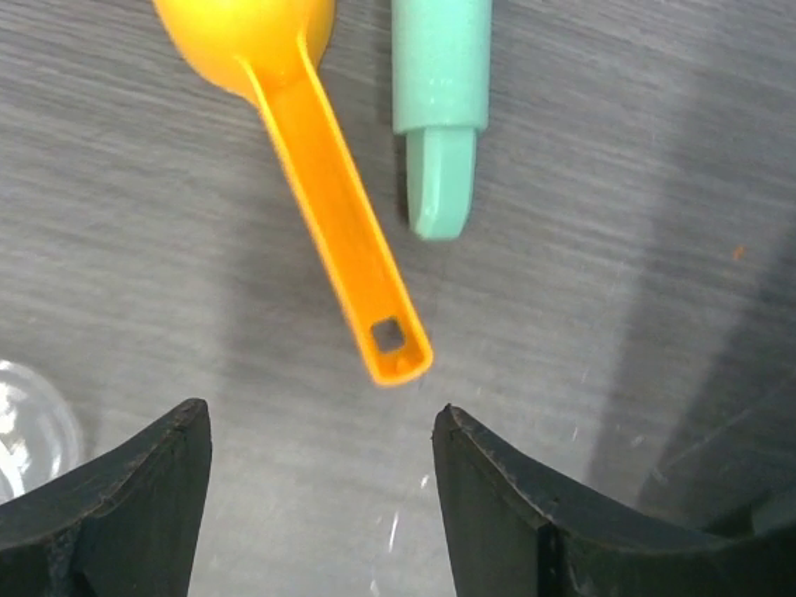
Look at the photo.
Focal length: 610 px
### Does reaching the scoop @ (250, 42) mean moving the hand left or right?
left

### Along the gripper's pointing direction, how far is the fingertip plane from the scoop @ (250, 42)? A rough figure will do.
109 mm

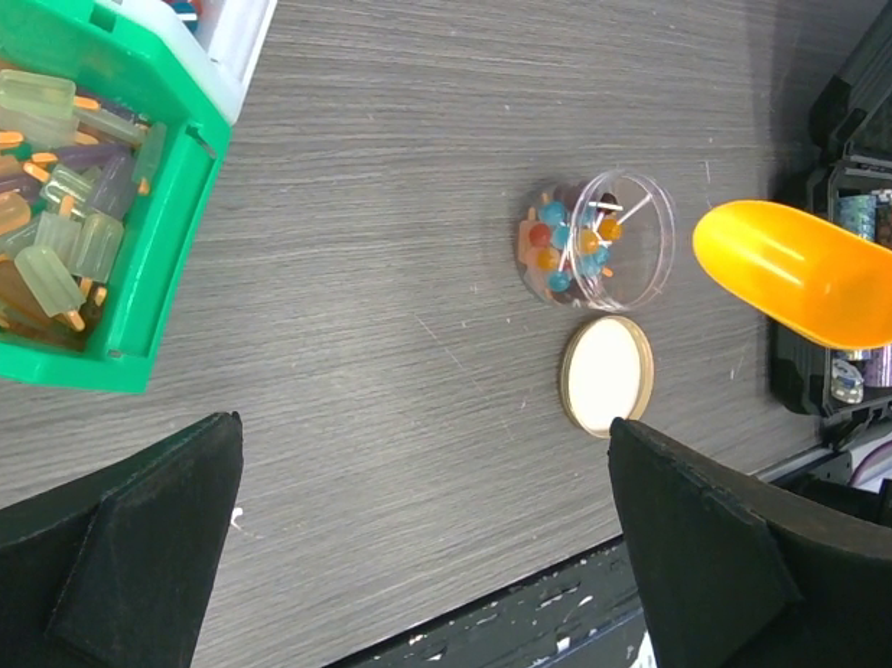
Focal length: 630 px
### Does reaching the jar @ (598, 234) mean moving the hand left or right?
right

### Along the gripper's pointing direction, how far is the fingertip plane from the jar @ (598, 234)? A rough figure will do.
219 mm

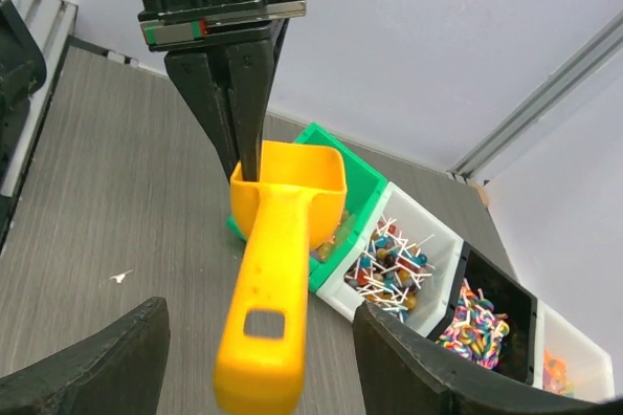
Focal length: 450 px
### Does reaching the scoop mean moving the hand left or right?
right

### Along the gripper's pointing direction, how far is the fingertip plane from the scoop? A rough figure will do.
56 mm

